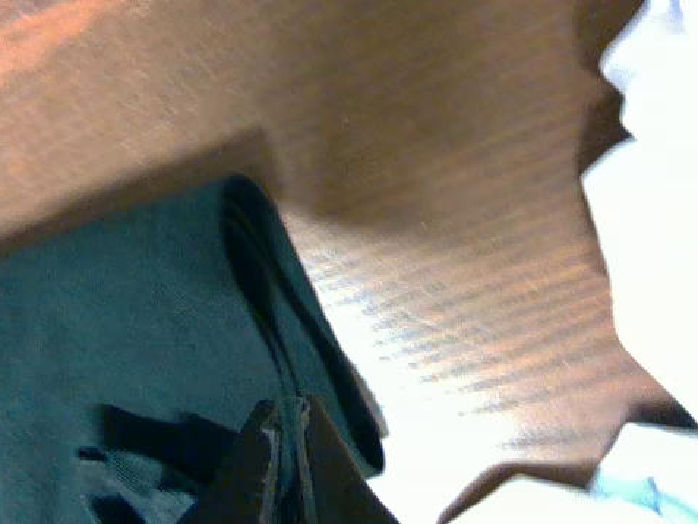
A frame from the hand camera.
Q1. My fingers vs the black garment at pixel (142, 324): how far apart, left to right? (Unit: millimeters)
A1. 48 left

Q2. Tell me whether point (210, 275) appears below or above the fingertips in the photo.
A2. above

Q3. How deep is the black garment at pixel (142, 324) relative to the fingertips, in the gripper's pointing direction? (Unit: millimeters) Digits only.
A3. 63

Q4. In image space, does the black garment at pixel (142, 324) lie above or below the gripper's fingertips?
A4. above

